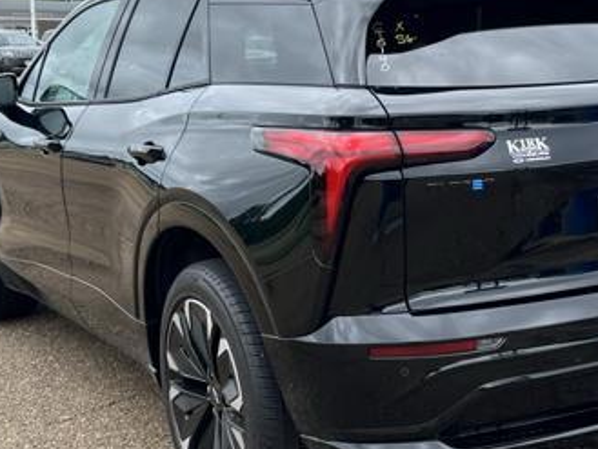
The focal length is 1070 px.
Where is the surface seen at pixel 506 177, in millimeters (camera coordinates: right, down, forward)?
(532, -122, 2721)

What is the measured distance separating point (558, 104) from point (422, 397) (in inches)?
33.8

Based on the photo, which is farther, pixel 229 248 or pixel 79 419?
pixel 79 419

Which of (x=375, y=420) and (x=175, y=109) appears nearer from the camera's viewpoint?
(x=375, y=420)

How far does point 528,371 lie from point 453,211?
1.51 feet

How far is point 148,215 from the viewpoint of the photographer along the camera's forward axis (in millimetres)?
3563

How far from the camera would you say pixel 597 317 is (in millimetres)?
2795

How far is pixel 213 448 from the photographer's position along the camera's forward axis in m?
3.37

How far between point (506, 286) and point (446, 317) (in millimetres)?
190

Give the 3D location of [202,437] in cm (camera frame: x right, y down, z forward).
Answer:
(-30, 67, 343)

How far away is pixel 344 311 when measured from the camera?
2.76m

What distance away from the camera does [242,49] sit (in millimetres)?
3460

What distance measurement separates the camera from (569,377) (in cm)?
278

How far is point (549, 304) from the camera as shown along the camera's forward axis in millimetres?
2771

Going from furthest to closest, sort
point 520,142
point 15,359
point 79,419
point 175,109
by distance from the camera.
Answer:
point 15,359
point 79,419
point 175,109
point 520,142

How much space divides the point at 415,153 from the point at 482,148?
0.18 meters

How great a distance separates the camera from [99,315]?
4.26 m

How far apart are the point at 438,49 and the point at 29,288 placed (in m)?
2.74

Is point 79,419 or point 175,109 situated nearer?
point 175,109

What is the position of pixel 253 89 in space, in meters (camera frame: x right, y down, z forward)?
(-0.13, -0.40, 3.24)

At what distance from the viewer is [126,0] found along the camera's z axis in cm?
434

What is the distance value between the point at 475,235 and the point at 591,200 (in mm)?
357

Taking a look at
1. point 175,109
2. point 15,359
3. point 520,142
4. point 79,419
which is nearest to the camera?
point 520,142
